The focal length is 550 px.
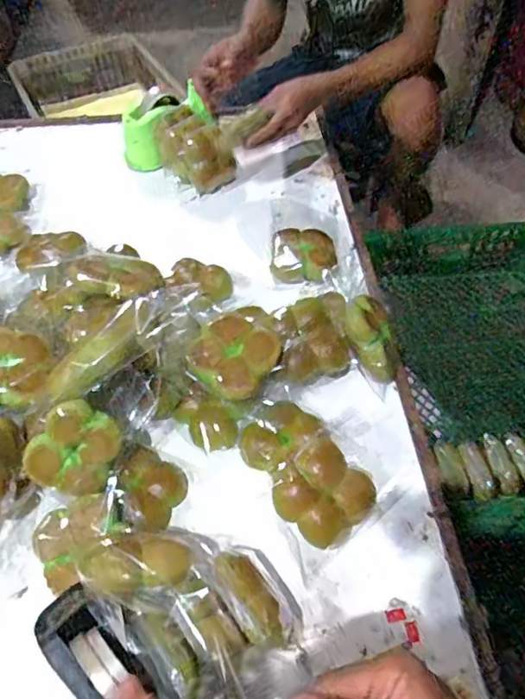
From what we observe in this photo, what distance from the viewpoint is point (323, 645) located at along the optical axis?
22.74 inches

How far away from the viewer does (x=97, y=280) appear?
0.783 m

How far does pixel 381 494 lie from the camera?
26.50 inches

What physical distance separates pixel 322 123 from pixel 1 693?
111.8 centimetres

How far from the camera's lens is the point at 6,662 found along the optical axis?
0.583m

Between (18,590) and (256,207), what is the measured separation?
0.715m

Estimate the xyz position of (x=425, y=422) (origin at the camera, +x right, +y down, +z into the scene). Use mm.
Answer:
(307, 138, 1039)

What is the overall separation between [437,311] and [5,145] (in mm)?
971

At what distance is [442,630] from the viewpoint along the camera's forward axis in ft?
1.902

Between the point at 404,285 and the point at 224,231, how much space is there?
1.339 feet

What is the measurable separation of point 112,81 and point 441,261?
1.281 meters

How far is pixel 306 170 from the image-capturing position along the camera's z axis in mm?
1088

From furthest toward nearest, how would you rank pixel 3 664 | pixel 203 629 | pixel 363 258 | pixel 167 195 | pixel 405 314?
pixel 405 314 → pixel 167 195 → pixel 363 258 → pixel 3 664 → pixel 203 629

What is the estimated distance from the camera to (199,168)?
102.3cm

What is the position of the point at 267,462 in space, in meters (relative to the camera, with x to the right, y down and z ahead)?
(0.006, 0.139, 0.681)

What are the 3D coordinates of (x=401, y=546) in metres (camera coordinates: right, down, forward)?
(0.160, 0.227, 0.633)

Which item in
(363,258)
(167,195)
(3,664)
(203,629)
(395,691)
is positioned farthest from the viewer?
(167,195)

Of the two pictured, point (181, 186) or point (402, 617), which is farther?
point (181, 186)

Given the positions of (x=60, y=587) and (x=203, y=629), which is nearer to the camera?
(x=203, y=629)

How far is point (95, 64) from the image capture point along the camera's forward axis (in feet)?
5.747

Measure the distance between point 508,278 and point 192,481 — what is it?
74.3 centimetres

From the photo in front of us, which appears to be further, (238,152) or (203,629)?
(238,152)

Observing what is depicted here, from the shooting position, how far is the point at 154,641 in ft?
1.592
